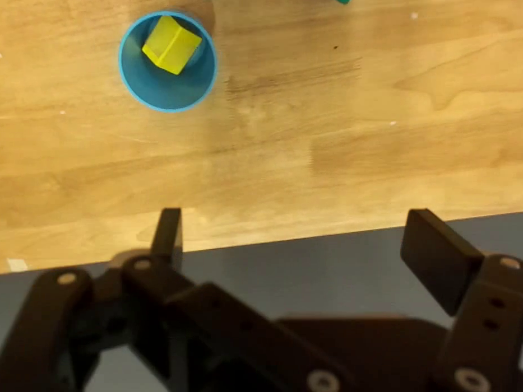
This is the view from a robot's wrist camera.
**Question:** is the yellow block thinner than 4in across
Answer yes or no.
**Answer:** yes

